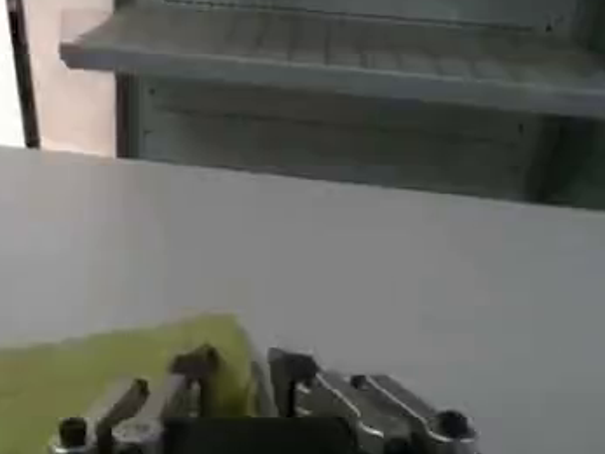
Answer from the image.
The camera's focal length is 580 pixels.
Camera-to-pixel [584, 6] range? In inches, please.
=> 45.8 inches.
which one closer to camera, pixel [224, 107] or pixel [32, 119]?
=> Pixel [32, 119].
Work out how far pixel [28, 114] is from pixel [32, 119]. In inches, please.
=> 0.5 inches.
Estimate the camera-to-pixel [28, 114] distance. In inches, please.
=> 33.9 inches.
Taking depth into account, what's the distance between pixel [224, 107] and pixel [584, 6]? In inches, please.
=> 28.7 inches.
